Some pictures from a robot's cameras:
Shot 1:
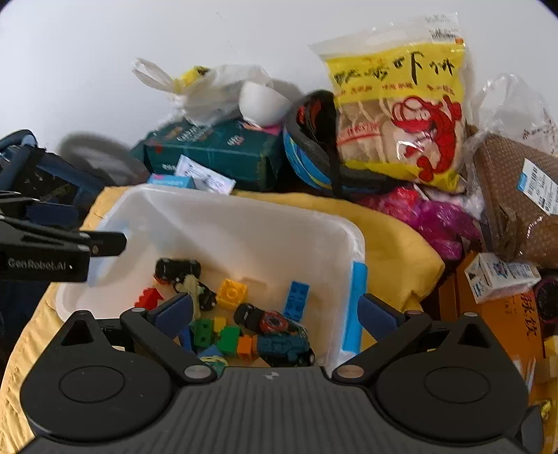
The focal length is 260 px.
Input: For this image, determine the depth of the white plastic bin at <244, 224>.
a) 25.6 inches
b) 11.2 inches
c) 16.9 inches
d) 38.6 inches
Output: b
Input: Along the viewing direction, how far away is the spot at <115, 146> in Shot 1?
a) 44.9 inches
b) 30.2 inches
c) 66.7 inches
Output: b
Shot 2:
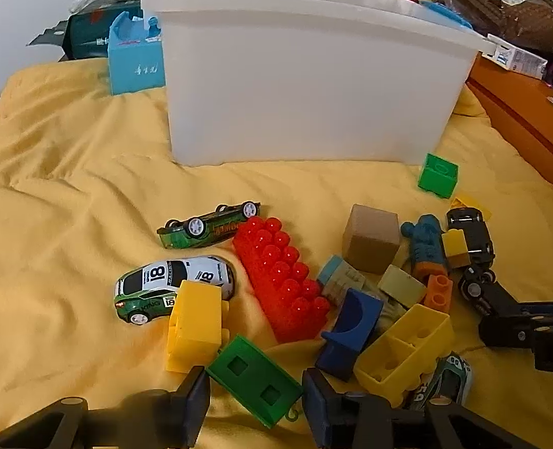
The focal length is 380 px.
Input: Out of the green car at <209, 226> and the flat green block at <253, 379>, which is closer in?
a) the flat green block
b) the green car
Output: a
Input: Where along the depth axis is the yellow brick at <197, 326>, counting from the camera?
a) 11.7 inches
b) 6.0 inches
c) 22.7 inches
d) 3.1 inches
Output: b
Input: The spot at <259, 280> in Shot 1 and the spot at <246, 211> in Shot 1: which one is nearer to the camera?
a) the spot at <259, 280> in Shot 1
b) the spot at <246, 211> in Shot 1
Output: b
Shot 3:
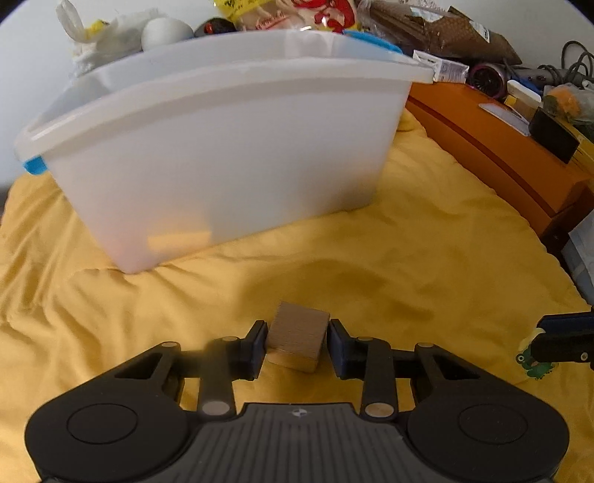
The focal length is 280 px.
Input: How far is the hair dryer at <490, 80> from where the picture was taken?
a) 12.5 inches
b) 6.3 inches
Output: a
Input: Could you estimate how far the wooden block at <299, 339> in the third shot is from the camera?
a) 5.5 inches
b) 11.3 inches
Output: a
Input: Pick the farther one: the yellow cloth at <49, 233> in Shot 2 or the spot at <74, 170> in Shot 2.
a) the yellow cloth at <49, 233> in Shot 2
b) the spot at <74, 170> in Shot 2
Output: b
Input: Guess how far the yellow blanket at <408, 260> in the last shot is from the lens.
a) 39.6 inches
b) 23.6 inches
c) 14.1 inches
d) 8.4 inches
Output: d
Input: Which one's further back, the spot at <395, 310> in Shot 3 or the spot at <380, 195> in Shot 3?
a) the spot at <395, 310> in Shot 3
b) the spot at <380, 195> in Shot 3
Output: b
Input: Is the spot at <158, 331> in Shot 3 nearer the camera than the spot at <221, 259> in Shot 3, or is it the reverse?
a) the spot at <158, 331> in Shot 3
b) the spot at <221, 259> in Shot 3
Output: a
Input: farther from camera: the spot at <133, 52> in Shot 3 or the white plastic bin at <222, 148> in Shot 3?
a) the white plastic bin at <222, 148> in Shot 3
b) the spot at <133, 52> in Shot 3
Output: b
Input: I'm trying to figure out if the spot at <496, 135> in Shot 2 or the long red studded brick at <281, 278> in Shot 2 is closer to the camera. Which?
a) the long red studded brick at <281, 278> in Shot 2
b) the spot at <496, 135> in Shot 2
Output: a
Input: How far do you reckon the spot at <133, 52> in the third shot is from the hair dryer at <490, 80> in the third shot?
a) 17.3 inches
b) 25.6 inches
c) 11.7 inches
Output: b
